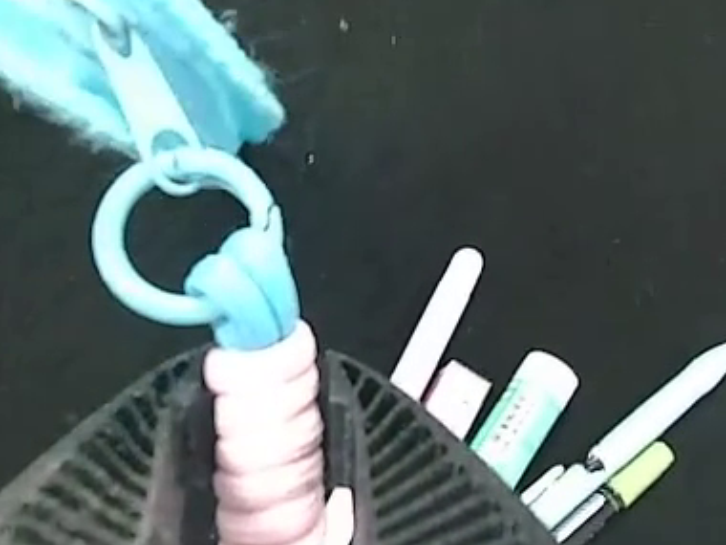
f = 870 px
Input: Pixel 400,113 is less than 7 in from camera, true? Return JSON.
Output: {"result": false}
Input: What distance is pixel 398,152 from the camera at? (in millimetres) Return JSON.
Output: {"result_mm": 328}
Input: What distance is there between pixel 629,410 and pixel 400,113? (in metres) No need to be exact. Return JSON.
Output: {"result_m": 0.14}
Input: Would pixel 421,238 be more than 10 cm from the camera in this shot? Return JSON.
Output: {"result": true}
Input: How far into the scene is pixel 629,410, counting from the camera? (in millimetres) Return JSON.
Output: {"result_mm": 319}
